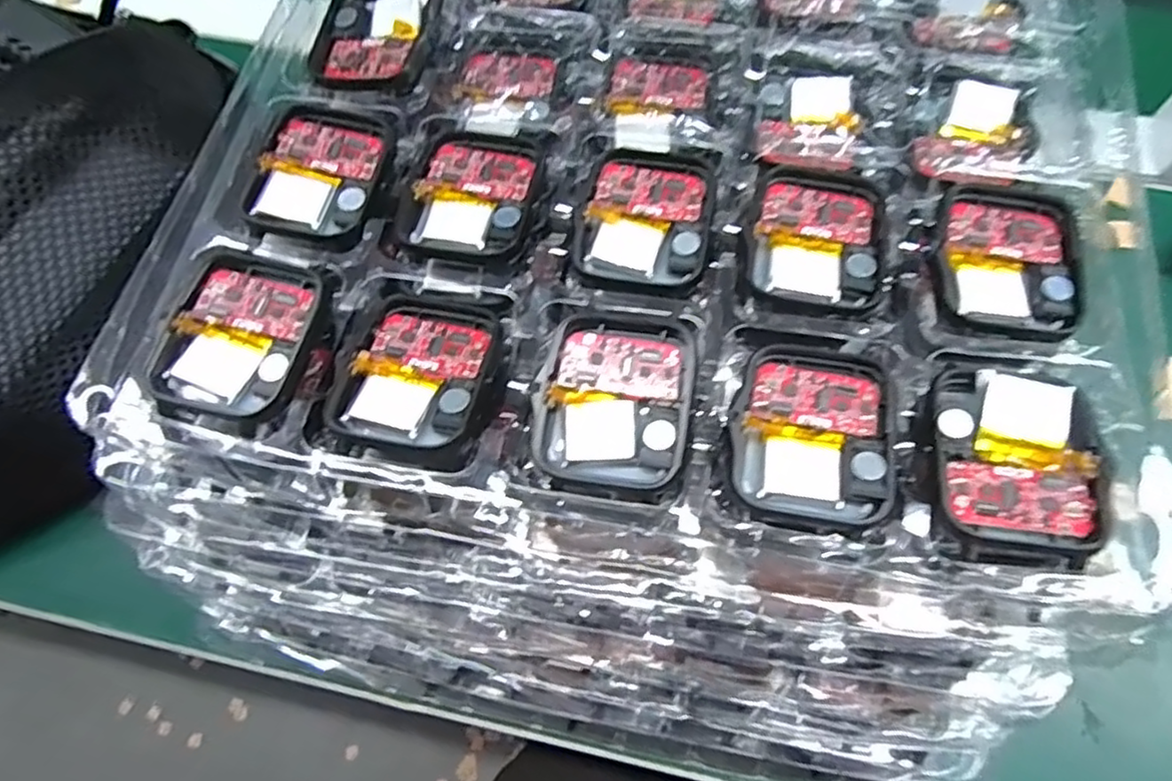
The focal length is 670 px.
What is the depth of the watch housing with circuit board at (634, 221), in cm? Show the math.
Endpoints: (577, 239), (706, 238)
Actual size: about 3.7 cm
Size in the image = sqrt((706 - 577)^2 + (239 - 238)^2) = 129 px
Depth = focal length * actual size / size in the image = 670 * 3.7 / 129 = 19.2 cm
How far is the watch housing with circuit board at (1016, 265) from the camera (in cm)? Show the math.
Endpoints: (1010, 193), (1010, 335)
Actual size: about 3.8 cm
Size in the image = 335 - 193 = 142 px
Depth = focal length * actual size / size in the image = 670 * 3.8 / 142 = 17.9 cm
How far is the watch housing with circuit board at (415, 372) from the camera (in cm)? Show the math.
Endpoints: (337, 361), (500, 399)
Actual size: about 4.4 cm
Size in the image = sqrt((500 - 337)^2 + (399 - 361)^2) = 167 px
Depth = focal length * actual size / size in the image = 670 * 4.4 / 167 = 17.7 cm
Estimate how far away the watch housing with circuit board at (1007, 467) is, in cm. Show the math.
Endpoints: (1018, 373), (1018, 561)
Actual size: about 4.4 cm
Size in the image = 561 - 373 = 188 px
Depth = focal length * actual size / size in the image = 670 * 4.4 / 188 = 15.7 cm
